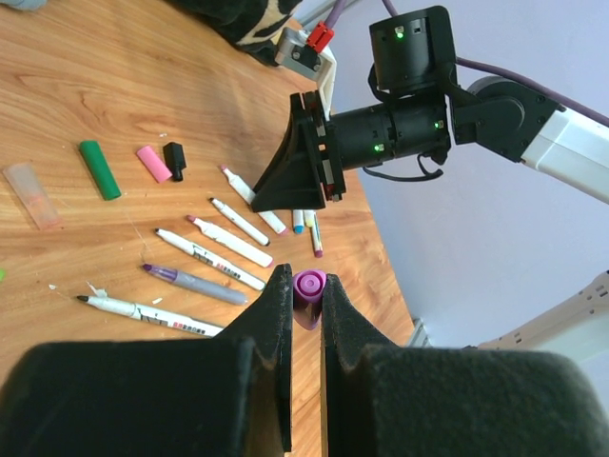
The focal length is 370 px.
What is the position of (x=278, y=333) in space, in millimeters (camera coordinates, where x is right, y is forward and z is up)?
(-7, 84, -23)

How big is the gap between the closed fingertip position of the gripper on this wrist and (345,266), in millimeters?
436

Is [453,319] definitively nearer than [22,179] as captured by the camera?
No

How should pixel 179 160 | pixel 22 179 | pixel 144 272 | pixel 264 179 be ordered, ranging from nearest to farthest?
pixel 22 179, pixel 144 272, pixel 179 160, pixel 264 179

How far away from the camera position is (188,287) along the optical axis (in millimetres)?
289

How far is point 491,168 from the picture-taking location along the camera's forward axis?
743 millimetres

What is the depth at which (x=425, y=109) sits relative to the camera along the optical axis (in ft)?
1.120

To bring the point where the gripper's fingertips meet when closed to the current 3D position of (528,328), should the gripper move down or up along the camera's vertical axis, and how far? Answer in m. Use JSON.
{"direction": "down", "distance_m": 0.098}

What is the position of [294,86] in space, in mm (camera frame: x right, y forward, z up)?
(-28, 657, 258)

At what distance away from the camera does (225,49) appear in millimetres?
484

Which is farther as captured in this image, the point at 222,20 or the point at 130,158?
the point at 222,20

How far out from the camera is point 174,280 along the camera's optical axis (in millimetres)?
279

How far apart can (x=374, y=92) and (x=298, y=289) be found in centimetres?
30.0

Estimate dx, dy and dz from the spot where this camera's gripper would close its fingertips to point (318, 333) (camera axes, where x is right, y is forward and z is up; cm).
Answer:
(0.3, -6.5, -0.5)

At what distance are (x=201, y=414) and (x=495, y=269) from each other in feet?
2.718

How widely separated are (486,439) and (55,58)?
1.102ft

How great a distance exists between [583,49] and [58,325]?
867 millimetres

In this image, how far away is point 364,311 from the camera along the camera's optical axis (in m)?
0.585

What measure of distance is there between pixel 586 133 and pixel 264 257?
311 mm

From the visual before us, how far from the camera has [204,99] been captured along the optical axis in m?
0.405

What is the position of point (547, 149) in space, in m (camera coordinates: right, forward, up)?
(0.208, 0.322, 0.073)

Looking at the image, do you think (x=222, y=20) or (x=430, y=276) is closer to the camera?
(x=222, y=20)

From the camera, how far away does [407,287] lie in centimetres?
83.9

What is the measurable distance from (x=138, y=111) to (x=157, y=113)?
2.1cm

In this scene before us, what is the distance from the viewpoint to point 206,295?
308 millimetres

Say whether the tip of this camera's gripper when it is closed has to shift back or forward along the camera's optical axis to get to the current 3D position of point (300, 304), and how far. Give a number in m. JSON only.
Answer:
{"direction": "back", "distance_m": 0.045}

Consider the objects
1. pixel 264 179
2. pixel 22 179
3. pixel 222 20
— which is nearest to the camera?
pixel 22 179
